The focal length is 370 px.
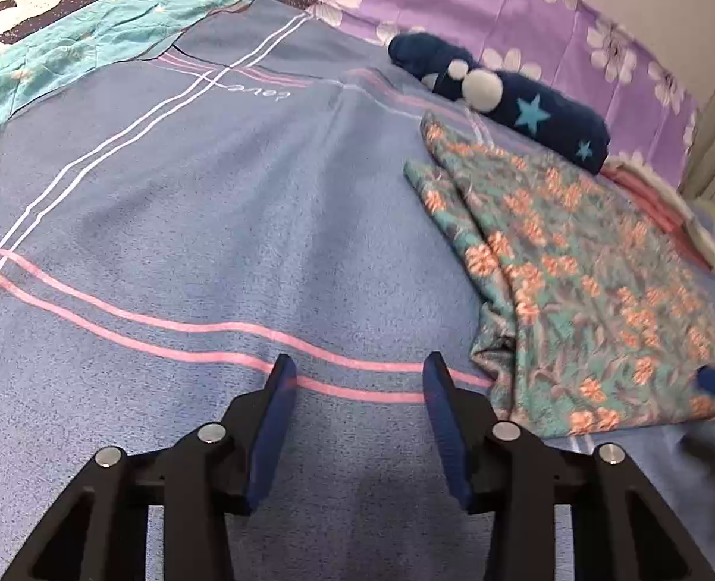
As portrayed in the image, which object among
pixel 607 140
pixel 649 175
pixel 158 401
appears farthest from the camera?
pixel 649 175

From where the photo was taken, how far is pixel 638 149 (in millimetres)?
940

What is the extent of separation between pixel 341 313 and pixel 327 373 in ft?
0.10

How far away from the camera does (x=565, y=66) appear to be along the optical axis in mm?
841

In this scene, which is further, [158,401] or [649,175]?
[649,175]

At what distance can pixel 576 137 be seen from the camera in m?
0.41

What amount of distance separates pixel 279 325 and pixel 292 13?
616 mm

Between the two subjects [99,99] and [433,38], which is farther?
[433,38]

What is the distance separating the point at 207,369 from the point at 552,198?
317 millimetres

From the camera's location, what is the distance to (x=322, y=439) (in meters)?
0.12

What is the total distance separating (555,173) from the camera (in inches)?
13.48

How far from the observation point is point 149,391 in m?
0.11

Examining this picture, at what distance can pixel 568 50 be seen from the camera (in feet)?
2.68

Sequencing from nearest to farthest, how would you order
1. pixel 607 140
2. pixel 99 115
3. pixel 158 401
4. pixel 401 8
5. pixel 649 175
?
pixel 158 401
pixel 99 115
pixel 607 140
pixel 649 175
pixel 401 8

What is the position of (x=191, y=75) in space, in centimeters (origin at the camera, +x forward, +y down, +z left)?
(29.9, -21.7, 17.1)

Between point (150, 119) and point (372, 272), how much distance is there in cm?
19.8

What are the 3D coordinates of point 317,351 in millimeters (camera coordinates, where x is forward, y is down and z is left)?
(143, 24, 16)

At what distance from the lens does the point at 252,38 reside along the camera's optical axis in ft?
1.33

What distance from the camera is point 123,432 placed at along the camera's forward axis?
3.89 inches

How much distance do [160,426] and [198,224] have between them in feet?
0.34

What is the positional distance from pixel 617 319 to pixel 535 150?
24.6 centimetres

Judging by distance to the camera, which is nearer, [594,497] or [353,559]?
[594,497]

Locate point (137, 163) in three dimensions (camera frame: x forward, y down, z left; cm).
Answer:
(18.0, -7.4, 13.2)
